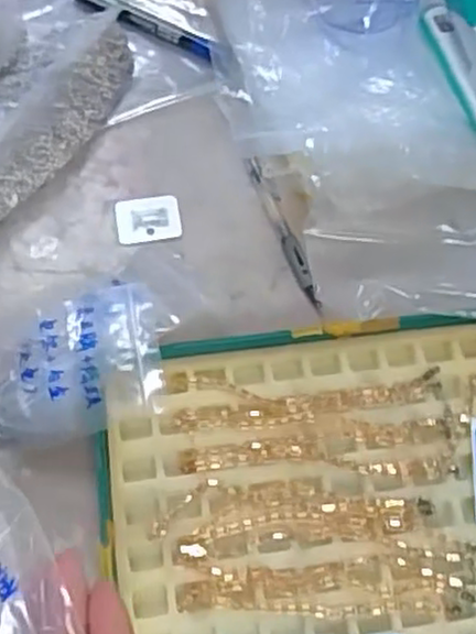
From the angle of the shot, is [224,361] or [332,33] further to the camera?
[332,33]

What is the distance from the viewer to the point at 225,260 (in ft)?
1.817

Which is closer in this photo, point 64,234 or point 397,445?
point 397,445

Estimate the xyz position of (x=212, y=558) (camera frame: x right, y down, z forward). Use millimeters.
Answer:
(-15, 139, 456)

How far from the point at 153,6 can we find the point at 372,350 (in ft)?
1.090

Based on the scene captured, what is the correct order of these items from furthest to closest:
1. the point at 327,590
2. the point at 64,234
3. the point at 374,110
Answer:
the point at 64,234 > the point at 374,110 > the point at 327,590

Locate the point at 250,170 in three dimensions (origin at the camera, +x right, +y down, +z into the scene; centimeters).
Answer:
(0.9, -10.8, 56.8)

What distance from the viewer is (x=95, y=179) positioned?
569 millimetres

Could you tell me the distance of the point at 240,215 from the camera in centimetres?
56.4

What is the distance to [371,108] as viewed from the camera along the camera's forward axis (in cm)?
50.3

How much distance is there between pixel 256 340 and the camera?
497 mm

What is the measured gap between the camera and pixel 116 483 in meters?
0.468

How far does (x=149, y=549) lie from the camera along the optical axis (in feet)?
1.503

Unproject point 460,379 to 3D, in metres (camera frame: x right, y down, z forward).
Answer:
(0.142, 0.039, 0.502)

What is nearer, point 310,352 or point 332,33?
point 310,352

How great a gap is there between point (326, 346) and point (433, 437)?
87mm

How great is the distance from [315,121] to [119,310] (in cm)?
17.6

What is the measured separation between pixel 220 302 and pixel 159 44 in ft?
0.734

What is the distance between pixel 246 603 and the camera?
17.62 inches

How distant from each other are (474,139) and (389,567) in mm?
281

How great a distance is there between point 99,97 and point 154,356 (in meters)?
0.218

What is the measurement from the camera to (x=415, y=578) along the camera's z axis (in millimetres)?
456

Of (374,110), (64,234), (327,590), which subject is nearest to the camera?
(327,590)
